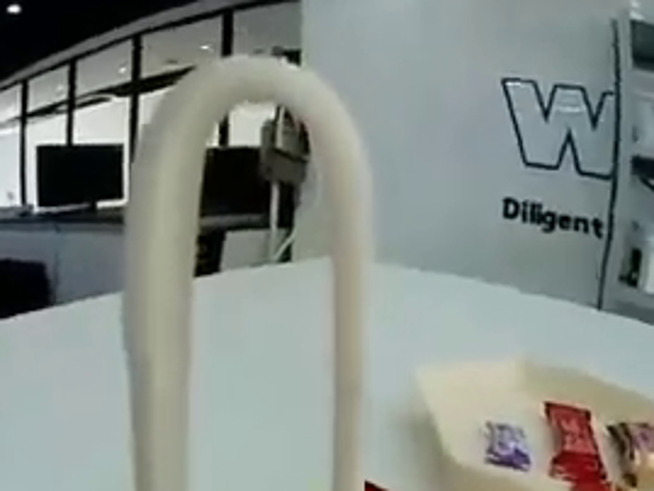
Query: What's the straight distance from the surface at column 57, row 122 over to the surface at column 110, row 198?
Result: Best guess: 243 cm.
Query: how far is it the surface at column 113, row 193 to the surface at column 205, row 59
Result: 157 cm
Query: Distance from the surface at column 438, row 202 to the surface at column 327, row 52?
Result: Around 98 cm.
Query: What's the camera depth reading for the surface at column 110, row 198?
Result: Close to 262 cm.
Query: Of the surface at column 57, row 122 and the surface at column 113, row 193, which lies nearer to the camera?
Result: The surface at column 113, row 193 is in front.
